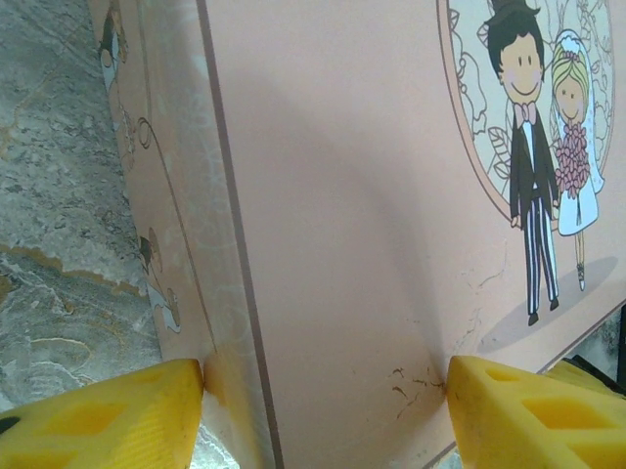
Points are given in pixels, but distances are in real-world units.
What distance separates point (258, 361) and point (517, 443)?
45 millimetres

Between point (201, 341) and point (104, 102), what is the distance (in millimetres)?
90

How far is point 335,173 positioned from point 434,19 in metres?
0.051

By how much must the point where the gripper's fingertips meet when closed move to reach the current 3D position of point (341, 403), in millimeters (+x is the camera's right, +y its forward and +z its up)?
(4, -14, 1)

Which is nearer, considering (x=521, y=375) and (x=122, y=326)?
(x=521, y=375)

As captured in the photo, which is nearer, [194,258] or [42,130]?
[194,258]

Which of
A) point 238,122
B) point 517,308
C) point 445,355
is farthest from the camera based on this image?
point 517,308

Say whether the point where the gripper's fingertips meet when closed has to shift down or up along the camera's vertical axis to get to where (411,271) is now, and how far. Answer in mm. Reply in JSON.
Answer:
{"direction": "up", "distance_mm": 27}

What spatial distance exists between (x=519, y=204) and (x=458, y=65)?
1.85 inches

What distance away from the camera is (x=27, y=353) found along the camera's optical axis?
0.114m

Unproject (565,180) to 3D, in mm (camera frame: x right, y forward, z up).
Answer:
(88, 135, 20)

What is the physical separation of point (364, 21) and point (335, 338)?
0.067 meters

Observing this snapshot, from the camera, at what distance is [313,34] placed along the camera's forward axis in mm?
74

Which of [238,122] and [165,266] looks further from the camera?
[165,266]

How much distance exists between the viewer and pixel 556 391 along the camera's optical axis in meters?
0.070

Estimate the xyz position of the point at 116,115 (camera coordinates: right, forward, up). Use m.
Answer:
(-0.059, 0.113, 0.035)

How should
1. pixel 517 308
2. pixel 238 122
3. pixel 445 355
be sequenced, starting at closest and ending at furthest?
pixel 238 122, pixel 445 355, pixel 517 308

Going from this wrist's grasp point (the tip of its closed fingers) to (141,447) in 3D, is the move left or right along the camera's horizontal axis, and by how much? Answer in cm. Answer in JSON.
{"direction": "left", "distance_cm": 3.1}

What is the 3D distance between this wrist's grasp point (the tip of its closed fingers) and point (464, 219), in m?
0.055

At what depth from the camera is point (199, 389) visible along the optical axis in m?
0.092

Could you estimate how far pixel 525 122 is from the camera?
11.8cm

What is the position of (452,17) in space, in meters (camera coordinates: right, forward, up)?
(0.035, 0.098, 0.056)

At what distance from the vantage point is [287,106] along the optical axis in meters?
0.071

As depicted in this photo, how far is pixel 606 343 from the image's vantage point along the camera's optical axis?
0.388 meters

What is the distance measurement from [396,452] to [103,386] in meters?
0.065

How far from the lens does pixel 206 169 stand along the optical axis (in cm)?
6.5

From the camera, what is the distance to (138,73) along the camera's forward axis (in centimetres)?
8.5
